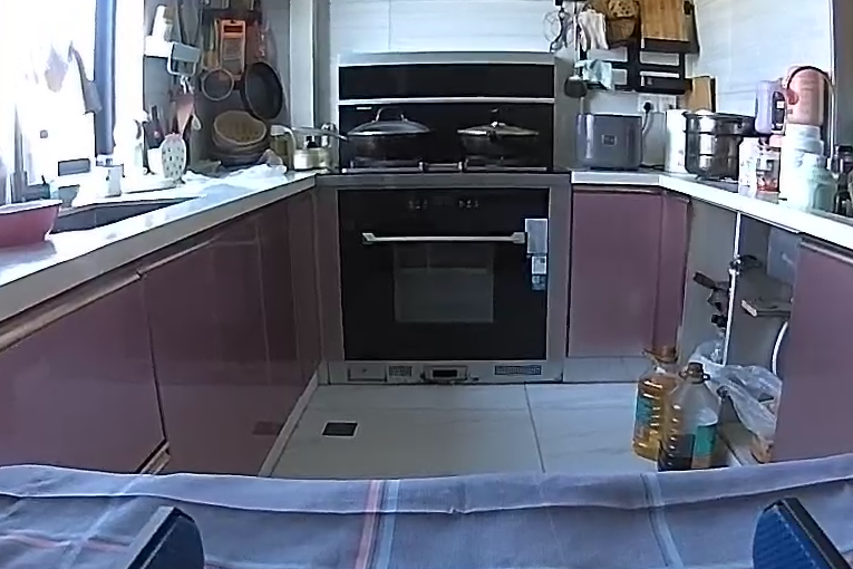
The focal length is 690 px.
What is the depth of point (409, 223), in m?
2.441
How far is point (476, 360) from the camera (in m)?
2.582
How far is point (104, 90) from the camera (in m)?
2.068
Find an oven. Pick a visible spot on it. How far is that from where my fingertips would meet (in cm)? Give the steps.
Where the fingertips would meet: at (477, 490), depth ≈ 13.1 cm
Oven: at (455, 266), depth ≈ 248.6 cm
Ahead = object depth - fingertip depth = 248.6 - 13.1 = 235.5 cm
Right of the fingertips ≈ -8.3 cm
Down from the fingertips ≈ -19.8 cm
Distance = sqrt(ahead^2 + right^2 + down^2) = sqrt(235.5^2 + (-8.3)^2 + (-19.8)^2) = 236.5 cm
